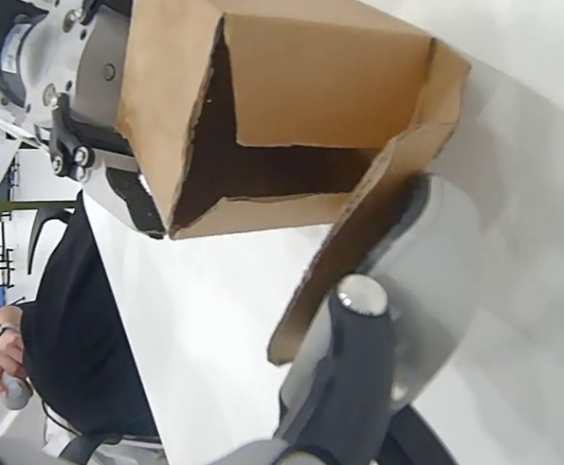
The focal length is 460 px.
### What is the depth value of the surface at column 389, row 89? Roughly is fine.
approximately 15 cm

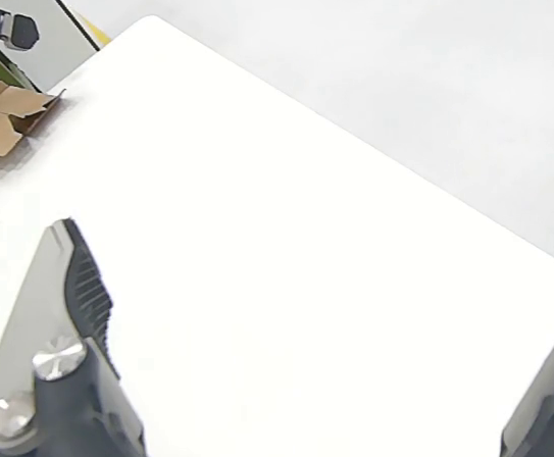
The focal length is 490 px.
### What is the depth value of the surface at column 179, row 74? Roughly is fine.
approximately 65 cm

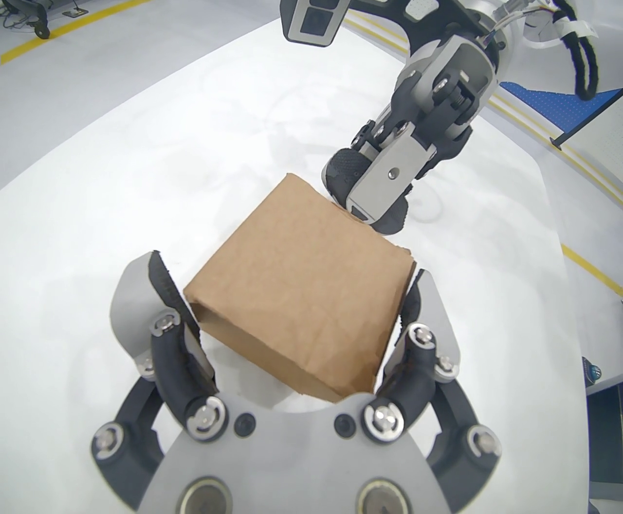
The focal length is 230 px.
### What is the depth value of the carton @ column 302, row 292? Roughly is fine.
approximately 9 cm

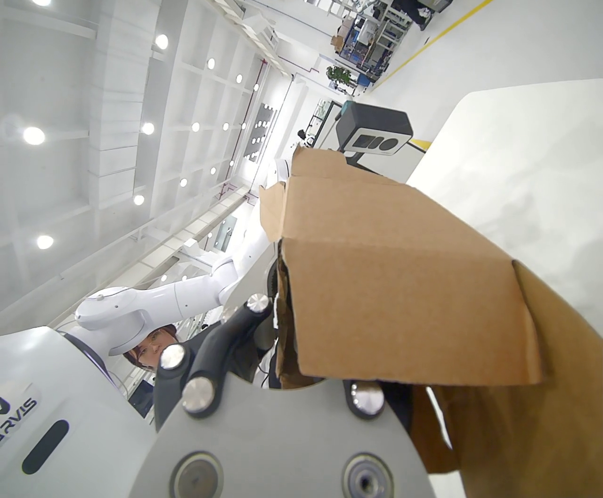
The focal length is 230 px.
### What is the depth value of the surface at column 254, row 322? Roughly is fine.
approximately 8 cm

